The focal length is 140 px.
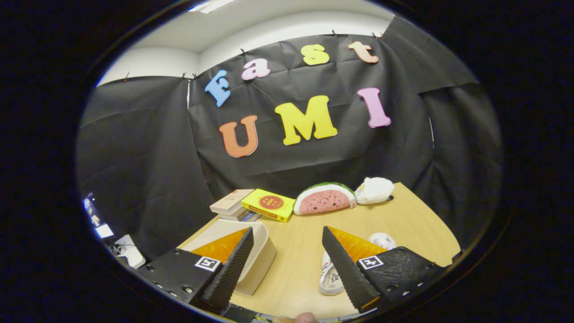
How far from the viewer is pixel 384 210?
51.1cm

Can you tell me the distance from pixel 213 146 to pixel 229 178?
33.2 cm

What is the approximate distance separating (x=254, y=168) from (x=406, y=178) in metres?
1.11

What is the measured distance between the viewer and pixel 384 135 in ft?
2.51

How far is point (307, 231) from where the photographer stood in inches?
20.90

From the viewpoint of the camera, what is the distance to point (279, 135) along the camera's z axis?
3.016 feet

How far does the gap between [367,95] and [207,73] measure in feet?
4.61

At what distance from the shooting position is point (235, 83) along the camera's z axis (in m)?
0.90

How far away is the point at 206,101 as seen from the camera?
99.6 cm

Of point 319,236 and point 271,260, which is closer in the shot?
point 271,260

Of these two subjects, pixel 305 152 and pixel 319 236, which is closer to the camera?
pixel 319 236

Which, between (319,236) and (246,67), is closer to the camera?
(319,236)

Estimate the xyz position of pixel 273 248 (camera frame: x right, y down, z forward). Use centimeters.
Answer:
(-5.9, 31.9, 39.6)

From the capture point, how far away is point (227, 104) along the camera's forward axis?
95.9 cm

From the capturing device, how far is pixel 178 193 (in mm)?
844

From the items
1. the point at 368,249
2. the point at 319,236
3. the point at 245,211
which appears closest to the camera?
the point at 368,249

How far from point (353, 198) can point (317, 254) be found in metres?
0.34

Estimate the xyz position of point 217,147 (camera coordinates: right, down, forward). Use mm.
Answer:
(-592, -155, 1045)

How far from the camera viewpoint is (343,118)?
0.81m

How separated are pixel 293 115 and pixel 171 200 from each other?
114.4 centimetres

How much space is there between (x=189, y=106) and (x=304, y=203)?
1366 millimetres

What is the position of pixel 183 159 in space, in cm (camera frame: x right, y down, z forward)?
(-88.1, -4.1, 94.1)

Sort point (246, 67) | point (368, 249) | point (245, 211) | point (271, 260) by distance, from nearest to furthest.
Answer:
point (368, 249), point (271, 260), point (245, 211), point (246, 67)
